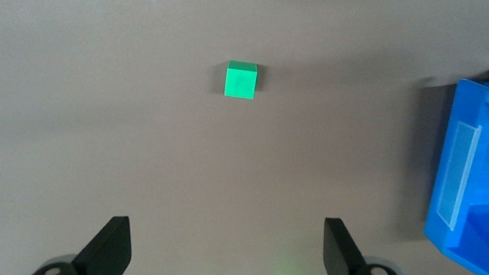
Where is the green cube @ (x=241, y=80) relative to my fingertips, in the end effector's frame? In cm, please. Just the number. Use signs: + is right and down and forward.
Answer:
0.1, -8.2, 23.9
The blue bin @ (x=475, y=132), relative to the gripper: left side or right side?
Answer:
right
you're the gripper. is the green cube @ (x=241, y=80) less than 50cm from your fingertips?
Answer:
yes
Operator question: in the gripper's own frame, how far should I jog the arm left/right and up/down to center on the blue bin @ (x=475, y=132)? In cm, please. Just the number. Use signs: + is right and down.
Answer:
26.9, -2.3
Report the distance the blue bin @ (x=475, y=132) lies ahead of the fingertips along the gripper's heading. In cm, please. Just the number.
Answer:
21.2
